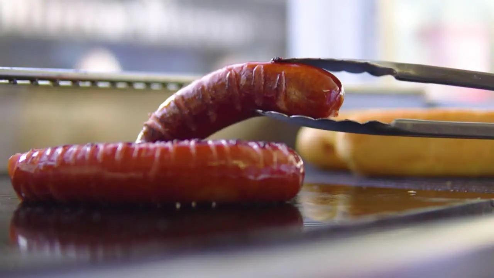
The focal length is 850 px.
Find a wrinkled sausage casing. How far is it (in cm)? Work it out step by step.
Pixel: (158, 172)
Opposite edges: (10, 173), (303, 172)
Apparent size = √((303 - 10)² + (173 - 172)²) = 293 px
Physical size ≈ 13.5 cm
Depth = focal length × physical size / apparent size = 850 × 13.5 / 293 = 39.2 cm
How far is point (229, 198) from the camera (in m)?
0.390
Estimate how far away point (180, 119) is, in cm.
46.3
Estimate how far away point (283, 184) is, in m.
0.397
